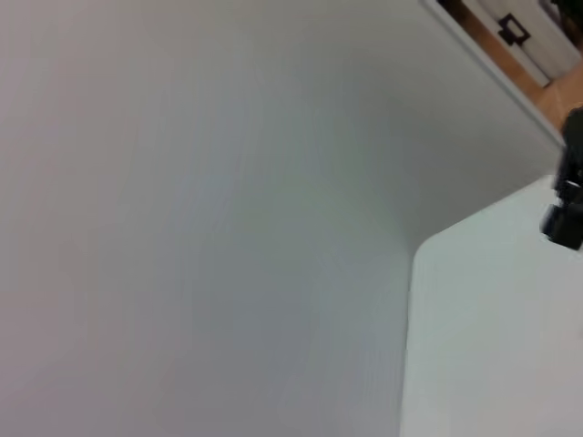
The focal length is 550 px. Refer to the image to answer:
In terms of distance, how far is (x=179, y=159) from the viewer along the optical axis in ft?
1.639

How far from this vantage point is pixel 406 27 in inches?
34.45

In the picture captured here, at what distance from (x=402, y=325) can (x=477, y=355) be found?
9.7 centimetres

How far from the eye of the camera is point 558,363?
425mm

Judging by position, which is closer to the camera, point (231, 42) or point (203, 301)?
point (203, 301)

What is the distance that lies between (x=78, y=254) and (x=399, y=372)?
32.0 centimetres

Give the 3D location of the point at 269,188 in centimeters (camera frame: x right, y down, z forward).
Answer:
(-1.6, -3.3, 54.9)

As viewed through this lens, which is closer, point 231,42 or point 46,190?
point 46,190

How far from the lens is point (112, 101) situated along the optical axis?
1.598 ft

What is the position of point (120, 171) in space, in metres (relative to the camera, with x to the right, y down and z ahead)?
(-0.136, -0.041, 0.458)

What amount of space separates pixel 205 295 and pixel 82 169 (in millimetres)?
140

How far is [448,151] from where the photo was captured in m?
0.777

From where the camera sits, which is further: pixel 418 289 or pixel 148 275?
pixel 418 289

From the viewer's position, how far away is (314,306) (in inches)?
20.40

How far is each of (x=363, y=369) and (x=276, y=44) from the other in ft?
1.272

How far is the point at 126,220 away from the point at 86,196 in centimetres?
3.5

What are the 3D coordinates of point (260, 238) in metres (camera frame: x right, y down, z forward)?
(-0.023, 0.015, 0.516)

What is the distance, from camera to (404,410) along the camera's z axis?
20.67 inches

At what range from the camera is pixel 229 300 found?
466mm

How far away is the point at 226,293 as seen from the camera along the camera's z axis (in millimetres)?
467

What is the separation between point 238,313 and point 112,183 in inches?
5.83
